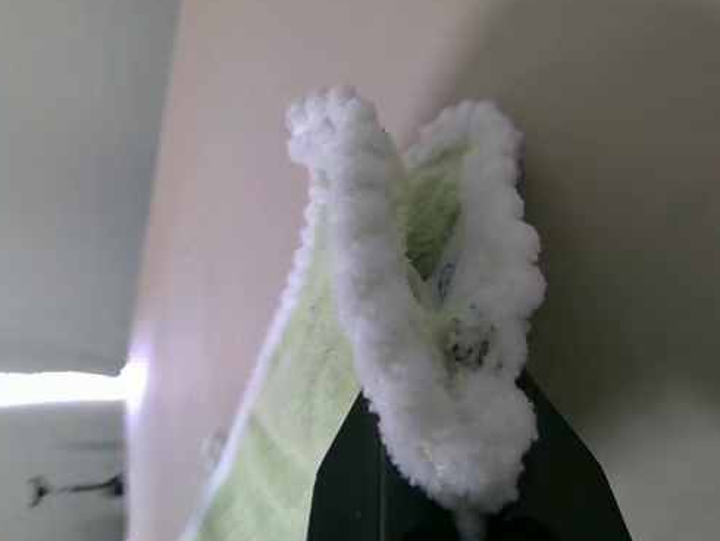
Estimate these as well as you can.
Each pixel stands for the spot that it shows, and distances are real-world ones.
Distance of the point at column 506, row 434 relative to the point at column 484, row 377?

0.3 inches

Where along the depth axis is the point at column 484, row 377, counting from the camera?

2.6 inches

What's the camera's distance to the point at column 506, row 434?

2.4 inches

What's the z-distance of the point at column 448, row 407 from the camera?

2.5 inches

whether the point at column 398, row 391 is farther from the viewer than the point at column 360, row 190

nope

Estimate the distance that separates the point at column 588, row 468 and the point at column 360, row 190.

1.8 inches

